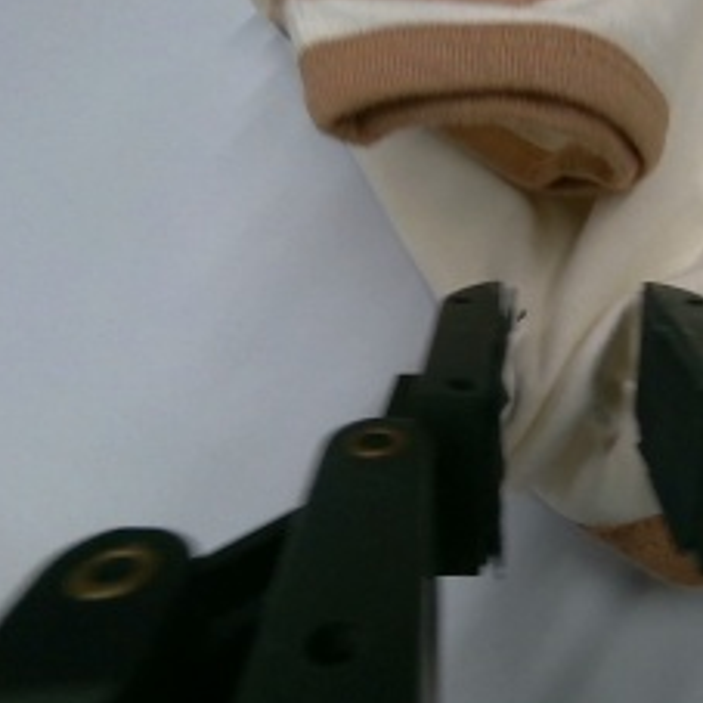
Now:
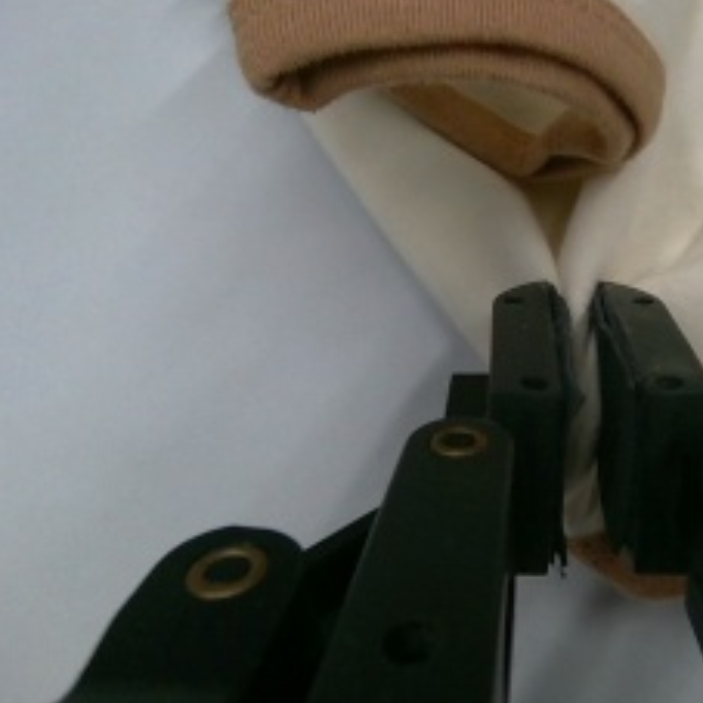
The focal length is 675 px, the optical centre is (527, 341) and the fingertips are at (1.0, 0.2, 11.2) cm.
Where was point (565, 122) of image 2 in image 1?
[577, 148]
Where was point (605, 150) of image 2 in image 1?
[612, 175]
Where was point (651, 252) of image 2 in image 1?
[667, 257]
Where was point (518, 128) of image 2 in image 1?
[533, 144]
